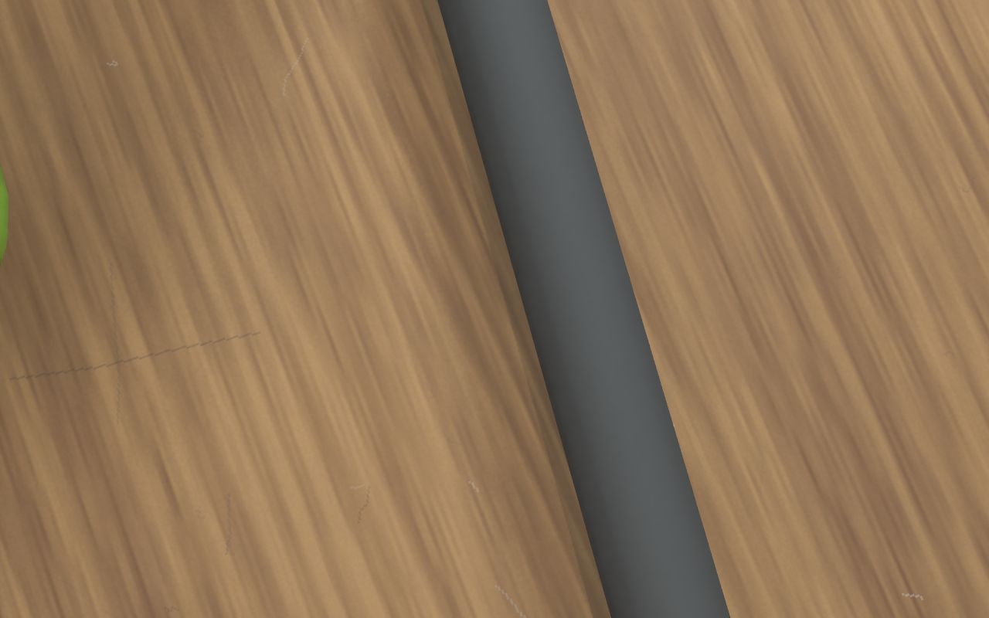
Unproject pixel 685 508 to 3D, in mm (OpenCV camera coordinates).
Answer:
(41, 43, 441)

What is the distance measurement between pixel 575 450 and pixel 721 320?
0.175ft

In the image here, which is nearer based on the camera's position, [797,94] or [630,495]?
[630,495]

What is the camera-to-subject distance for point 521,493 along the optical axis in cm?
46.4

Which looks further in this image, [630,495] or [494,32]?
[494,32]

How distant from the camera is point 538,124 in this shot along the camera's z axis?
460 mm

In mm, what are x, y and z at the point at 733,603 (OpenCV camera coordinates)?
(53, 66, 457)

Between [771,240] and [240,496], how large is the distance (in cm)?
13.7

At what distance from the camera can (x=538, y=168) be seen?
0.458 meters

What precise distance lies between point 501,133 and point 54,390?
0.118m

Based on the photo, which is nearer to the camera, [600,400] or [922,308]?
[600,400]

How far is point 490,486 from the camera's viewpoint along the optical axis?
1.522 ft

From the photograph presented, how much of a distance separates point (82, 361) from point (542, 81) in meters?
0.123

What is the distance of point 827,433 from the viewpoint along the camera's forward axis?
46.8 cm

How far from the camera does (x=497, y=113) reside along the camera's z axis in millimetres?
463

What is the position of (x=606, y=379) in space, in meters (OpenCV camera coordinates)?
(0.024, 0.015, 0.445)

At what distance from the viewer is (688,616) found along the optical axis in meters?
0.431

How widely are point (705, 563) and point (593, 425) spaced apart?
38 mm

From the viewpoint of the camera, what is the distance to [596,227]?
1.497ft

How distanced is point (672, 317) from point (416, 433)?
6.5 cm

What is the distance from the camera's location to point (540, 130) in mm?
460
